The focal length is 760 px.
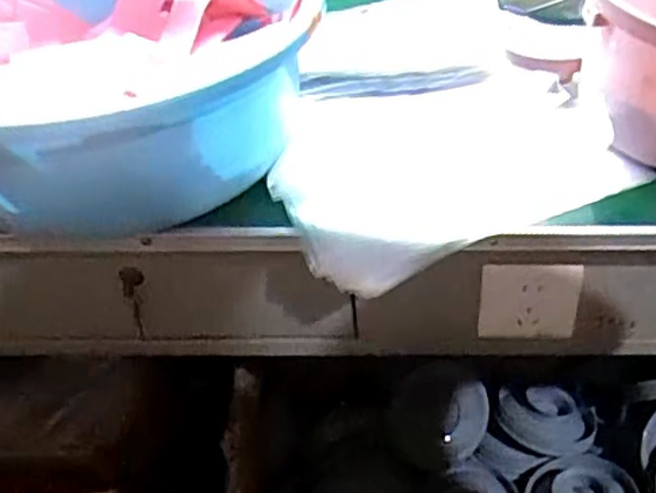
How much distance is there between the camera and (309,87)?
0.734m

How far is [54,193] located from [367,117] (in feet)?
1.092

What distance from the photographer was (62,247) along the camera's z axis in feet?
2.070

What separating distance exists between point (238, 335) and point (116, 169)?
0.729 ft

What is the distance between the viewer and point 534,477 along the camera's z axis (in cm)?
92.4

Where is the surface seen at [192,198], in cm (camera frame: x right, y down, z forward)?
(-10.1, -3.6, 59.6)

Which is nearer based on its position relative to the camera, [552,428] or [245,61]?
[245,61]

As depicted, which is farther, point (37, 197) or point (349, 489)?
point (349, 489)

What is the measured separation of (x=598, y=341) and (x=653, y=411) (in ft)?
0.933

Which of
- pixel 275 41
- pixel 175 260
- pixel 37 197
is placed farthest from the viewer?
pixel 275 41

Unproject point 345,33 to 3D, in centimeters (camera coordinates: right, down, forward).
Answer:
(2.0, -21.9, 79.1)

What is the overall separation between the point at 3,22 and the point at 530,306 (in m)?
0.536

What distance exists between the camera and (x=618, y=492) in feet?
2.814

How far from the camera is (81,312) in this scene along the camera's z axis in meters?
0.714

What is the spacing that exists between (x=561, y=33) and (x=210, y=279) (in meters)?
0.482

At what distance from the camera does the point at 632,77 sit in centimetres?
57.3

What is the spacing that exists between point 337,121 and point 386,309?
22.0cm

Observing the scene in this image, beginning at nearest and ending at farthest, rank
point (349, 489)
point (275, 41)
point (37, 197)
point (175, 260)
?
1. point (37, 197)
2. point (175, 260)
3. point (275, 41)
4. point (349, 489)

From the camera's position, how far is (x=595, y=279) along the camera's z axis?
618mm

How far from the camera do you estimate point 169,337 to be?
727 millimetres

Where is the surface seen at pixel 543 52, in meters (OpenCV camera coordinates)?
(0.243, -0.219, 0.842)

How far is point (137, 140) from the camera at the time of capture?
1.717ft

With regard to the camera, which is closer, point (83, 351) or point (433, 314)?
point (433, 314)
